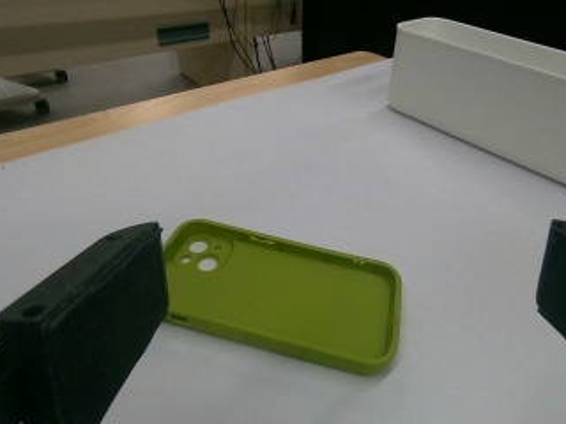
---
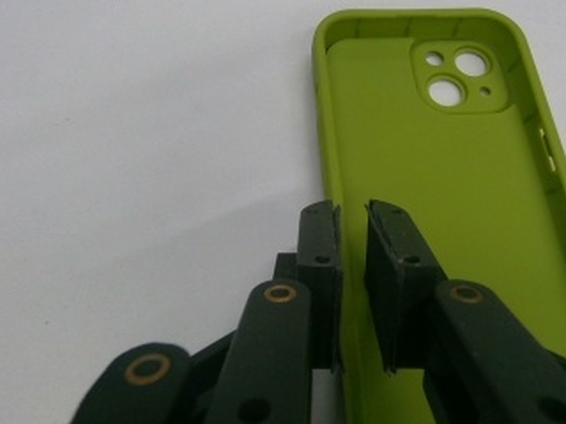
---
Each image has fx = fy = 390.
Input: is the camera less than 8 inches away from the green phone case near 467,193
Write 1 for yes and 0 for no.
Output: 1
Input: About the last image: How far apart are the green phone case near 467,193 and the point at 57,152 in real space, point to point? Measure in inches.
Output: 5.1 inches
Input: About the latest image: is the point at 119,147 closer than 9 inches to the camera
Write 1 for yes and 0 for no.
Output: 1
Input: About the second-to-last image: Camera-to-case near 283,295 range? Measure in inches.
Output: 9.3 inches
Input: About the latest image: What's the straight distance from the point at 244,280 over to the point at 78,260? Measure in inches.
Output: 1.9 inches
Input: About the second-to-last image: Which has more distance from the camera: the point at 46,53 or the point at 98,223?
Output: the point at 46,53
